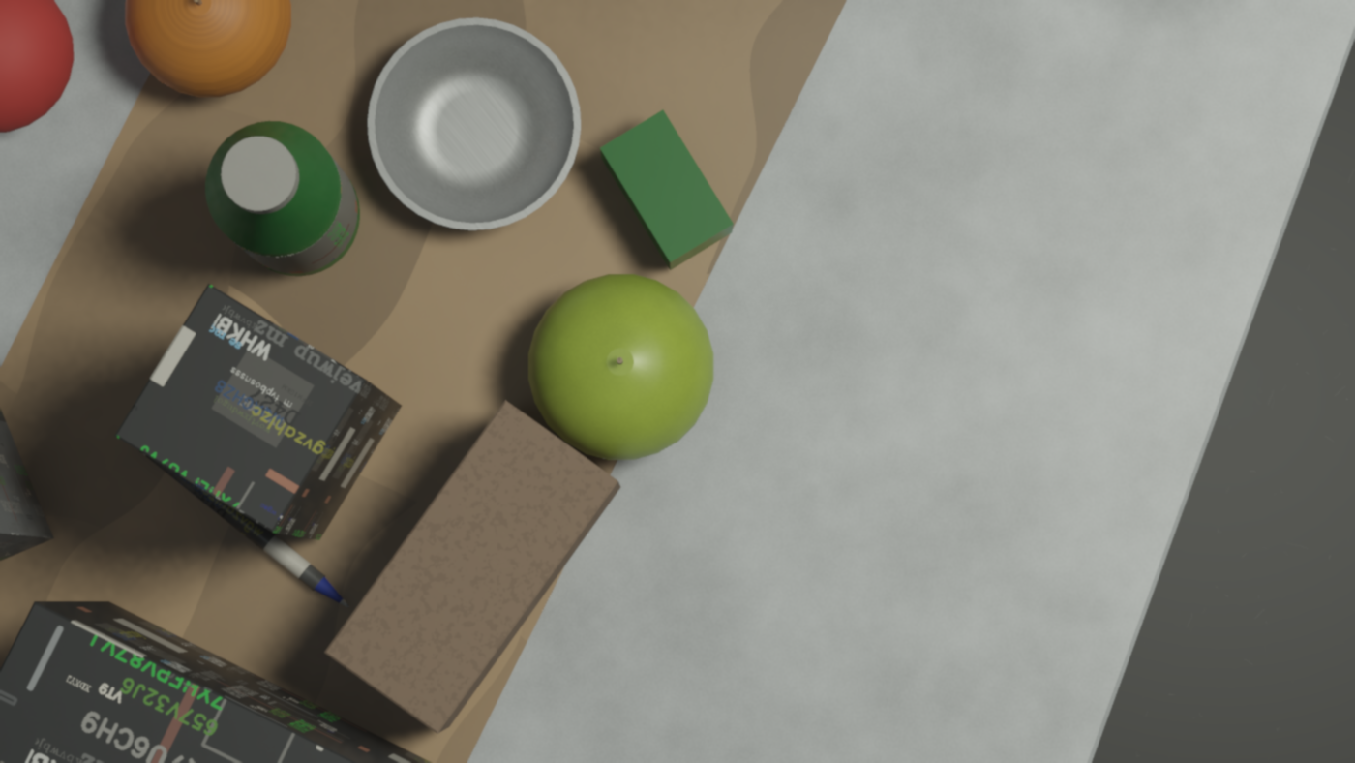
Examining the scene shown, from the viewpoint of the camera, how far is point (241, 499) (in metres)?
1.498

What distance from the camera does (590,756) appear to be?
169.5 cm

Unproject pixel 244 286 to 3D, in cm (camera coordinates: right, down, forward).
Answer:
(-19.2, -4.2, 170.6)

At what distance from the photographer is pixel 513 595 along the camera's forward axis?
1609 mm

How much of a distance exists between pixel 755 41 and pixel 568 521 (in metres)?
0.247

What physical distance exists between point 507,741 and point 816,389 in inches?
8.14

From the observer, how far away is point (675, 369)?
1635 millimetres

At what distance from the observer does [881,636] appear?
1.699m

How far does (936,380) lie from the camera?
1.705m

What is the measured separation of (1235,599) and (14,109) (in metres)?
1.031

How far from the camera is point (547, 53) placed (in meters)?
1.681

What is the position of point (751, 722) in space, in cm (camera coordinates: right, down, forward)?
(3.3, 15.1, 169.6)

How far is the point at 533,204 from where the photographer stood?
1.677 m

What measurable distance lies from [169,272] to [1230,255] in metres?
0.471

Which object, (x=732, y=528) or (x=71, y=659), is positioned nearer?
(x=71, y=659)
